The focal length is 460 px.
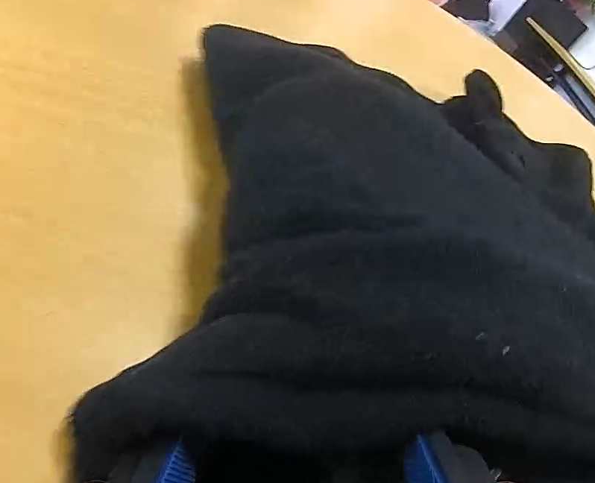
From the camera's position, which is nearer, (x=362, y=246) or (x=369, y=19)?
(x=362, y=246)

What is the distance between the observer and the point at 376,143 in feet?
0.519

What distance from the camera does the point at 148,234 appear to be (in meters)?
0.151

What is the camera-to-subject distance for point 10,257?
0.121m

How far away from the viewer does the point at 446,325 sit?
0.104 metres

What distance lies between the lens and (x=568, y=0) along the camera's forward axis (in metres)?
2.094

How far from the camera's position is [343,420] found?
0.093m

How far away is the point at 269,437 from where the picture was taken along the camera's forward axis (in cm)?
9.1

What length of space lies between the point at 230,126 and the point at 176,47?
0.084 metres

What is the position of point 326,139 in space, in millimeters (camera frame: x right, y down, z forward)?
(10, -35, 153)

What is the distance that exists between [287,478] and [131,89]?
0.574ft

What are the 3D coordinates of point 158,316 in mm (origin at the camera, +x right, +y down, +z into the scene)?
(-43, 22, 134)

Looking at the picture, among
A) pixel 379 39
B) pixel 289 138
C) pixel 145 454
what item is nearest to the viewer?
pixel 145 454

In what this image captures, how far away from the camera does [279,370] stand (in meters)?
0.097

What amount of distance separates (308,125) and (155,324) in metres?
0.084

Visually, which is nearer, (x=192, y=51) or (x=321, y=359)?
(x=321, y=359)

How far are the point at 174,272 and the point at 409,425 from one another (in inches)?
3.54

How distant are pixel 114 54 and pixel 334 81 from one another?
0.379 feet

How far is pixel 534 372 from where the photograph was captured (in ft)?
0.341

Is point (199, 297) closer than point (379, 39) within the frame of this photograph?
Yes

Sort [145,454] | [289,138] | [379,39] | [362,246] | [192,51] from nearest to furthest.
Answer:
[145,454] → [362,246] → [289,138] → [192,51] → [379,39]

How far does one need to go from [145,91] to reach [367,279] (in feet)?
0.485

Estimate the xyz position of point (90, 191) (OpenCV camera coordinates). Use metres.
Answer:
(-0.073, -0.019, 0.150)
